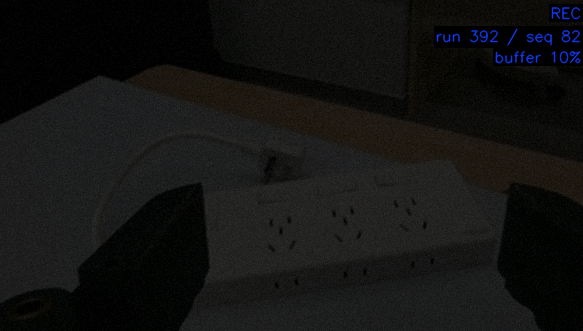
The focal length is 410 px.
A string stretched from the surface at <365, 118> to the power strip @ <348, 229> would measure 22 cm.
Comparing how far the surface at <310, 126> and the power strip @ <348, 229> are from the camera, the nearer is the power strip @ <348, 229>.
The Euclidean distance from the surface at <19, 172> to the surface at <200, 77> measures 27 cm.
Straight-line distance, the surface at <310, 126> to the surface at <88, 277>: 41 cm.
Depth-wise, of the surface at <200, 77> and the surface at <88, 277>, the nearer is the surface at <88, 277>.
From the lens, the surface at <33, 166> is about 43 cm away.
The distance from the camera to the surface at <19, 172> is 43 cm.
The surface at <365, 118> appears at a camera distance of 46 cm.
